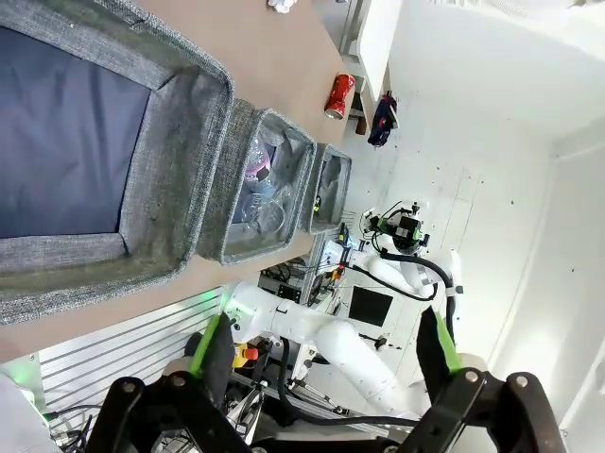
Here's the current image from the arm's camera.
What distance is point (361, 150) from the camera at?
402 cm
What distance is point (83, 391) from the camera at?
50 cm
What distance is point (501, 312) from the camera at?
356 cm
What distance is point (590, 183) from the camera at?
243 cm
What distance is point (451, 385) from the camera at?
9 cm
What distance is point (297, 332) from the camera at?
94 cm
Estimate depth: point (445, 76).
293 cm
